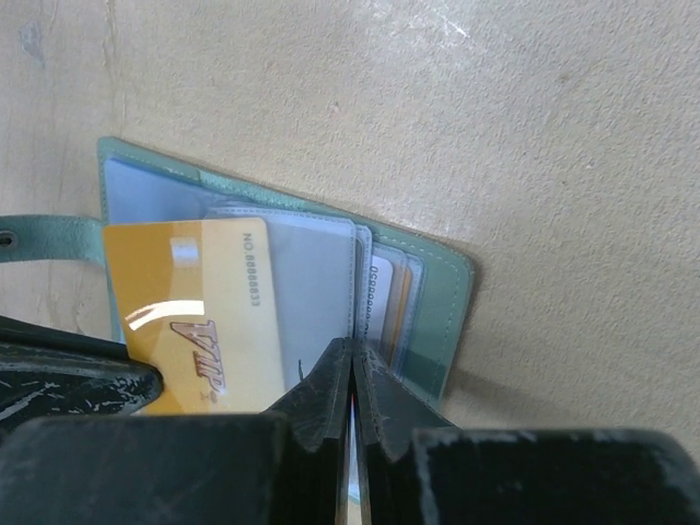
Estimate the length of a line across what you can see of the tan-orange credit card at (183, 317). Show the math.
Real span ≈ 5.1 cm
Edges: (123, 324), (274, 308)
Apparent span = √((274 − 123)² + (324 − 308)²) = 152 px
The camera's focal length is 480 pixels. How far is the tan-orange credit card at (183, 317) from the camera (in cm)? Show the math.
Depth = focal length × real span ÷ apparent span = 480 × 5.1 ÷ 152 = 16.1 cm
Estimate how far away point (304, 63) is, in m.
0.14
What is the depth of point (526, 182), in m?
0.12
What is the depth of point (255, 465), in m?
0.03
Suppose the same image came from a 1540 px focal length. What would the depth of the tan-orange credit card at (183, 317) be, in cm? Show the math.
Depth = focal length × real span ÷ apparent span = 1540 × 5.1 ÷ 152 = 51.7 cm
